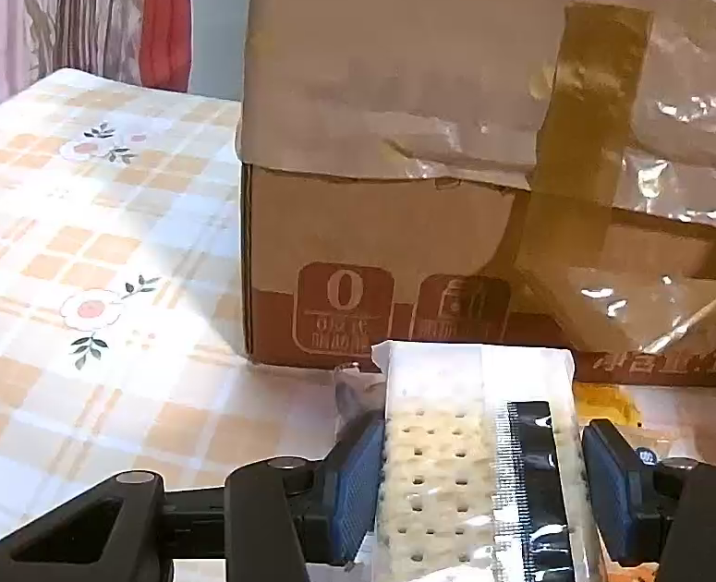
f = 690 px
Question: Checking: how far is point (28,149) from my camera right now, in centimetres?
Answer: 42.5 centimetres

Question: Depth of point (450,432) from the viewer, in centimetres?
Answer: 13.5 centimetres

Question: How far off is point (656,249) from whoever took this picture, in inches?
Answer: 9.1 inches

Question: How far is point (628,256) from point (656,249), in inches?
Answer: 0.4 inches

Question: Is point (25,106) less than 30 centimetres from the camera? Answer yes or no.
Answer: no

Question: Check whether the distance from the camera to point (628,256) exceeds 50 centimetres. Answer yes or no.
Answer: no

